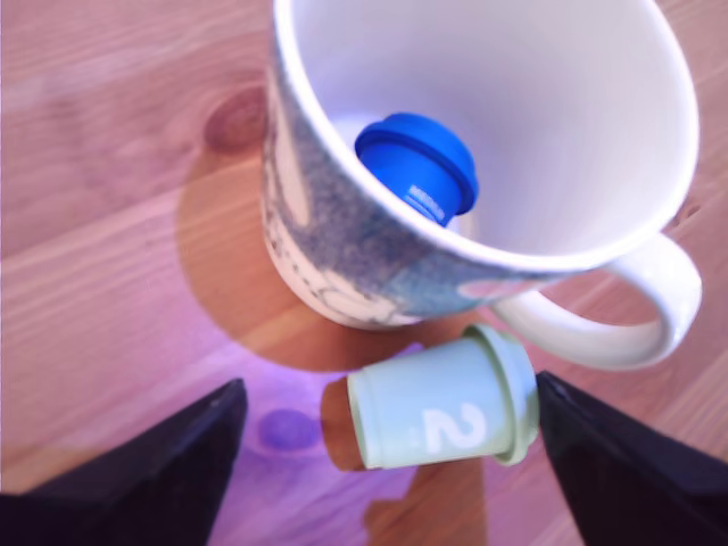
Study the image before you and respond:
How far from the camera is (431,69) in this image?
142 mm

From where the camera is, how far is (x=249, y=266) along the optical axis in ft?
0.482

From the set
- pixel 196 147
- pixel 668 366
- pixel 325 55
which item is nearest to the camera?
pixel 325 55

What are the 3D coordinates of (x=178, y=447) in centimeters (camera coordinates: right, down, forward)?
(-3.4, 3.1, 9.4)

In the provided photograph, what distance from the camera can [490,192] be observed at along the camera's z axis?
15.5cm

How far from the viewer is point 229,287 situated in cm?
14.3

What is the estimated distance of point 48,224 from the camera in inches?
5.29

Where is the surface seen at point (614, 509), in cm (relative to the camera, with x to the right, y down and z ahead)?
(4.4, 4.1, 9.1)

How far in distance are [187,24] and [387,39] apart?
0.073 m

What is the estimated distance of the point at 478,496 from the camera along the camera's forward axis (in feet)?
0.482

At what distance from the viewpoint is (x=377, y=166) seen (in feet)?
0.423

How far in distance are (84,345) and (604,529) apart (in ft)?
0.402

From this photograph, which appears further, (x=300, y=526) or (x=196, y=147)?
(x=196, y=147)

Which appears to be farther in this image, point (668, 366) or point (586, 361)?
point (668, 366)

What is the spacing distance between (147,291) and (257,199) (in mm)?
41

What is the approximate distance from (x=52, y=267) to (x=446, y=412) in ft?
0.347

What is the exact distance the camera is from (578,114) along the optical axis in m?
0.122

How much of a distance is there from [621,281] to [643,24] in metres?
0.101

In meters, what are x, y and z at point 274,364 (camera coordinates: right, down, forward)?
(-0.026, 0.024, 0.141)

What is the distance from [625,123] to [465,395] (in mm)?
71

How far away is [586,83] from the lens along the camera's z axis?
0.389ft

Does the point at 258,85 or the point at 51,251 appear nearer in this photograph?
the point at 51,251

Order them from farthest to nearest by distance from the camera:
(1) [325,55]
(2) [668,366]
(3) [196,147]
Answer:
(2) [668,366]
(3) [196,147]
(1) [325,55]
